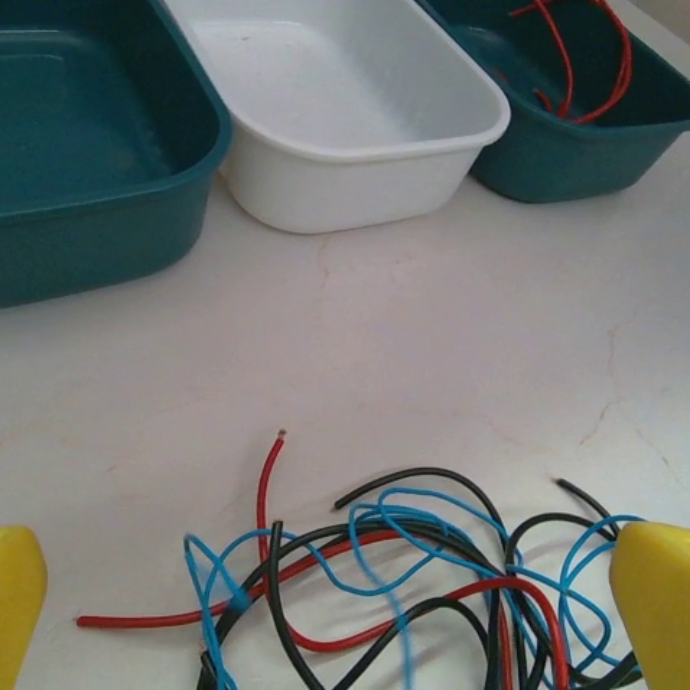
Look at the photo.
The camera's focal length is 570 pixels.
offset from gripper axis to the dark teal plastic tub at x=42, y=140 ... 15.5 centimeters left; 3.8 centimeters up
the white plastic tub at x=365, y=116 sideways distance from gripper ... 3.0 centimeters right
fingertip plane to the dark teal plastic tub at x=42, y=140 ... 25.8 centimeters
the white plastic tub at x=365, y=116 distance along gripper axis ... 35.0 centimeters
